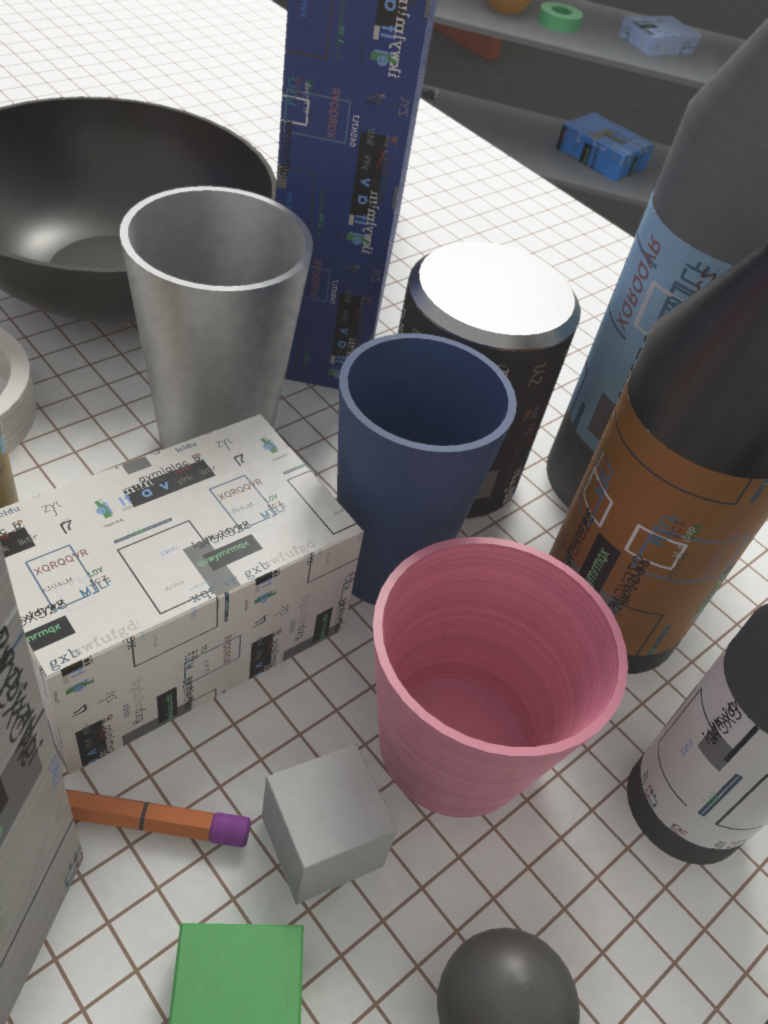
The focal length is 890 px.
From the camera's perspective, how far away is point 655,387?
0.968 ft

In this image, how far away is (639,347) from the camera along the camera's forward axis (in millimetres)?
373

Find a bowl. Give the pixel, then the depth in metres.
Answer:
[92, 187], 0.543 metres

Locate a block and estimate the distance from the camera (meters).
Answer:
(327, 822), 0.287 meters

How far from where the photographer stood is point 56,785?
0.824ft

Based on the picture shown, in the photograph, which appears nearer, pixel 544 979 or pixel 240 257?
pixel 544 979

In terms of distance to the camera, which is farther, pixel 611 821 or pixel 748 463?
pixel 611 821

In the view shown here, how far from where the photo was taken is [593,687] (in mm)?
306

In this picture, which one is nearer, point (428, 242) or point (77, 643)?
point (77, 643)

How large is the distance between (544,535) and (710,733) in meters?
0.16

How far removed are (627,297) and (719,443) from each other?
0.362ft

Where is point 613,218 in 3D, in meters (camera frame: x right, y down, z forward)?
(0.661, -0.845, 2.560)

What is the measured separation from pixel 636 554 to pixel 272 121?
0.50m

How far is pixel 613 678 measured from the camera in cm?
29.3

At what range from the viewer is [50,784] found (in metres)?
0.25

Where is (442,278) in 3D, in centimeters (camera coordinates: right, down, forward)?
(2.4, -9.7, 36.8)

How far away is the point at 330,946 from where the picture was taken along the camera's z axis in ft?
0.96

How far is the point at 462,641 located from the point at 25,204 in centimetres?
37.4

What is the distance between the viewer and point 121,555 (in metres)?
0.30
